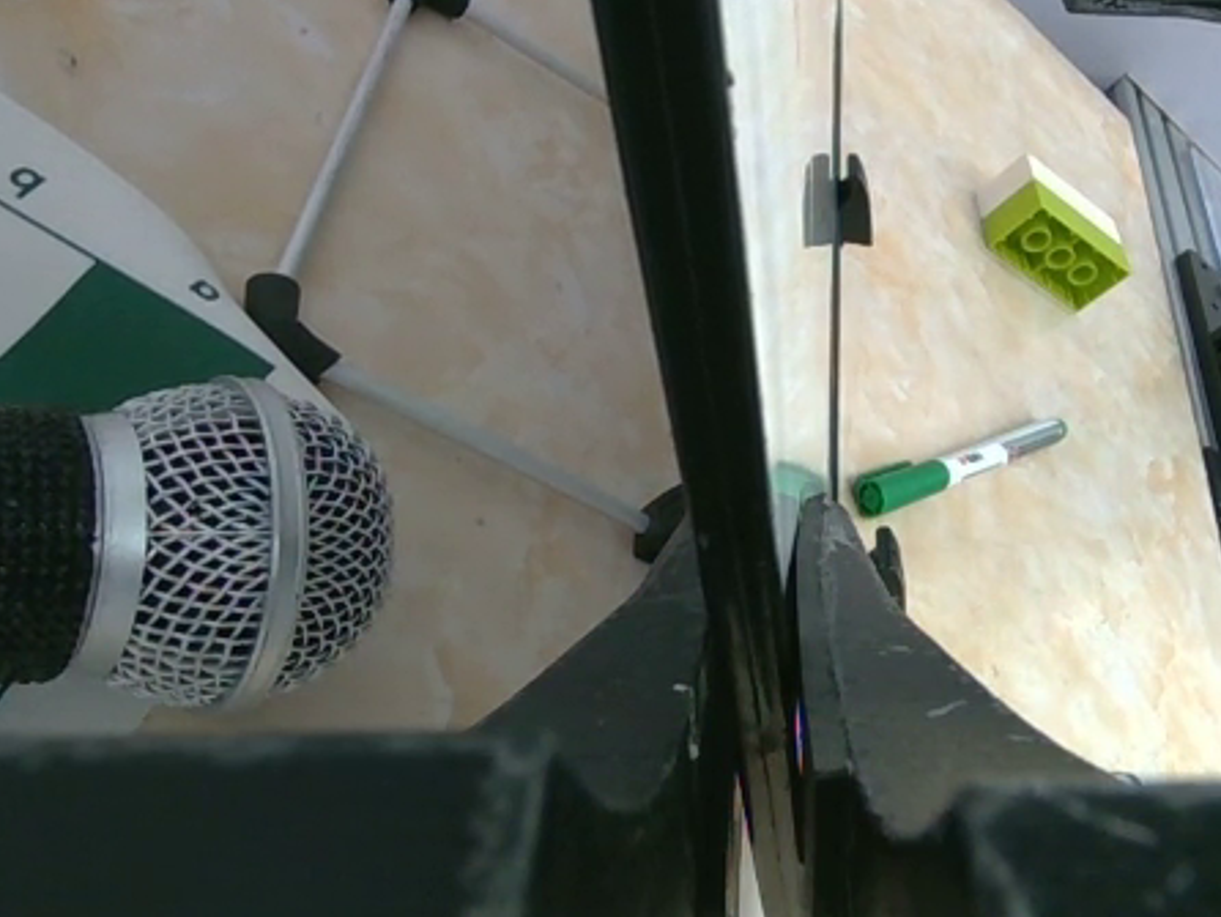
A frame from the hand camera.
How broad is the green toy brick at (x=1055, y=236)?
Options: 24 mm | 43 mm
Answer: 43 mm
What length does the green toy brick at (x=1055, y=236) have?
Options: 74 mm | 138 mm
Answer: 74 mm
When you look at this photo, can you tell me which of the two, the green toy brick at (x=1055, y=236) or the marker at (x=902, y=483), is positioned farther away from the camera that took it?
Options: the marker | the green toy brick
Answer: the green toy brick
